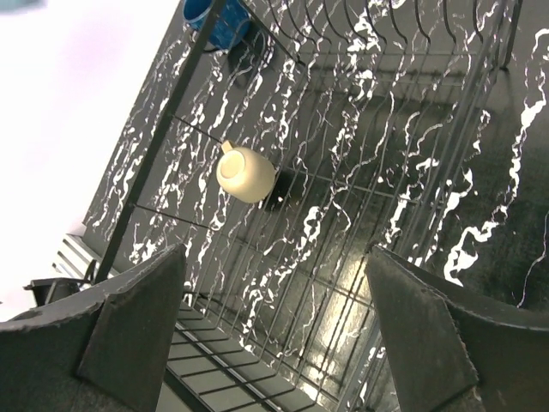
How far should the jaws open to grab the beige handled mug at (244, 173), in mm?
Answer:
75 mm
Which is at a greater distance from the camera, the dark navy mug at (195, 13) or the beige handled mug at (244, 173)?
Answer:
the dark navy mug
